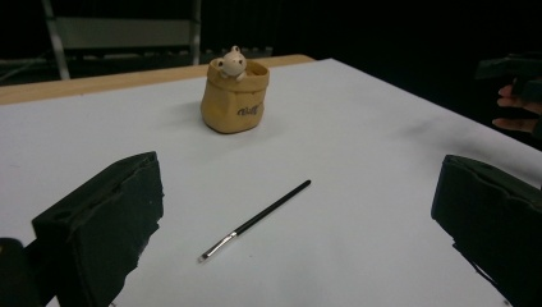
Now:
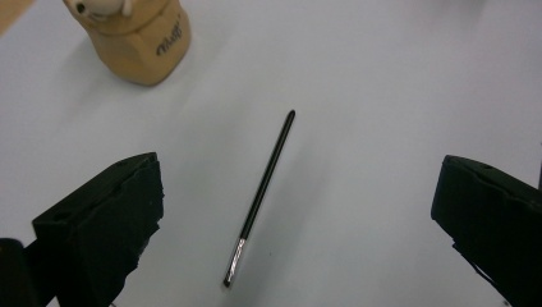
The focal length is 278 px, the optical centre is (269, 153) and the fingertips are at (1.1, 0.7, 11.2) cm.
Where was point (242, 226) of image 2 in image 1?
[239, 227]
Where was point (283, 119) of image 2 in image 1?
[300, 183]
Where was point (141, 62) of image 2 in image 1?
[226, 111]
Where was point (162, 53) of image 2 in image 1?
[240, 114]
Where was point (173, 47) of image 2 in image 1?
[247, 116]
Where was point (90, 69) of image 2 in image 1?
[187, 113]
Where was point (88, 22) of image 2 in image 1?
[215, 77]
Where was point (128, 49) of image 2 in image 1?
[224, 100]
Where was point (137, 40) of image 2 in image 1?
[233, 97]
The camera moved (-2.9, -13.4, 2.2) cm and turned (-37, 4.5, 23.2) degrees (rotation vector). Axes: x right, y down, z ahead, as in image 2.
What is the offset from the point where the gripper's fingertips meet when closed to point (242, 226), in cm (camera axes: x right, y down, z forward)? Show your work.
Same point in image 1: (239, 227)
Lens distortion: small
Corrected for the turn = (239, 227) rotated by (37, -4.5, -23.2) degrees = (210, 57)
Disparity in y = 57 - 226 = -169 px
Pixels from centre = 57 - 153 = -96 px
Depth = (focal length · move down - pixels from centre · move ahead) / disparity = (278 · (-13.4) - (-96) · 2.2) / (-169) = (-3725.2 - (-211.2)) / (-169) = -3514 / (-169) = 20.8 cm
Right of the camera = (x - centre x) · depth / focal length = (242 - 269) · 20.8 / 278 = -2.0 cm
Down from the camera = (y - centre y) · depth / focal length = (226 - 153) · 20.8 / 278 = 5.5 cm
Offset = (right, down, depth) - fingertips = (-2.0, 5.5, 20.8) - (1.1, 0.7, 11.2) = (-3.1, 4.8, 9.6) cm
Is that point where the fingertips would close? no
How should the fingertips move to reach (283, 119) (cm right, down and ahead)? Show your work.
Same point in image 1: (300, 183)
Lens distortion: small
Corrected for the turn = (300, 183) rotated by (37, -4.5, -23.2) degrees = (251, -20)
Disparity in y = -20 - 119 = -139 px
Pixels from centre = -20 - 153 = -173 px
Depth = (focal length · move down - pixels from centre · move ahead) / disparity = (278 · (-13.4) - (-173) · 2.2) / (-139) = (-3725.2 - (-380.6)) / (-139) = -3344.6 / (-139) = 24.1 cm
Right of the camera = (x - centre x) · depth / focal length = (283 - 269) · 24.1 / 278 = 1.2 cm
Down from the camera = (y - centre y) · depth / focal length = (119 - 153) · 24.1 / 278 = -2.9 cm
Offset = (right, down, depth) - fingertips = (1.2, -2.9, 24.1) - (1.1, 0.7, 11.2) = (0.1, -3.6, 12.9) cm
Is that point where the fingertips would close? no
